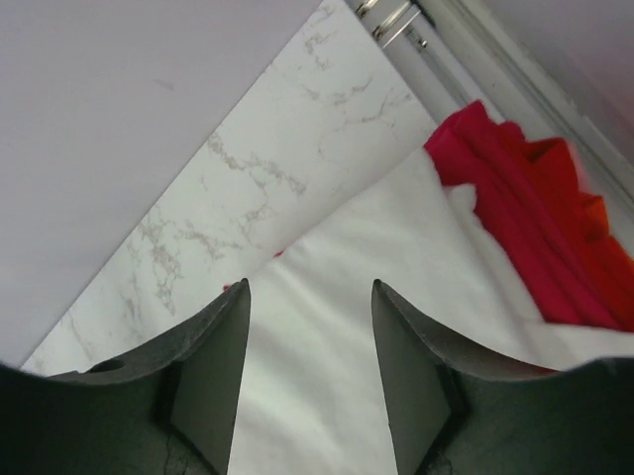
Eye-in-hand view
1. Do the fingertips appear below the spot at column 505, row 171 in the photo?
yes
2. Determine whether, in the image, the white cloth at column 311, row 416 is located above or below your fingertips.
below
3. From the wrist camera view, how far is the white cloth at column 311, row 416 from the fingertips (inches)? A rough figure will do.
4 inches
